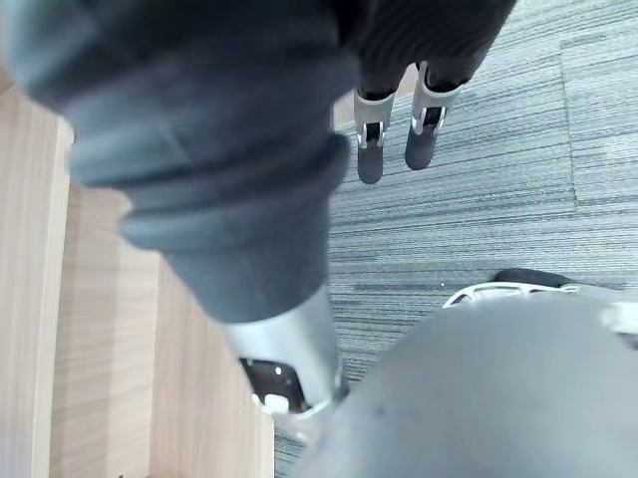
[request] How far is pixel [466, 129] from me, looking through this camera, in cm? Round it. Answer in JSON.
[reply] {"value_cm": 57}
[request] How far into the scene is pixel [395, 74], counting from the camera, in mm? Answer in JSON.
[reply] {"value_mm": 95}
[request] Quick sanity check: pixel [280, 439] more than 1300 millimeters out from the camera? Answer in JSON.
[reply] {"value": false}
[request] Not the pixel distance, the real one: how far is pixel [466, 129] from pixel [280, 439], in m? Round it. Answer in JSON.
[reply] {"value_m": 0.77}
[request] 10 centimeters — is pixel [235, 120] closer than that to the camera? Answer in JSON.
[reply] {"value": true}
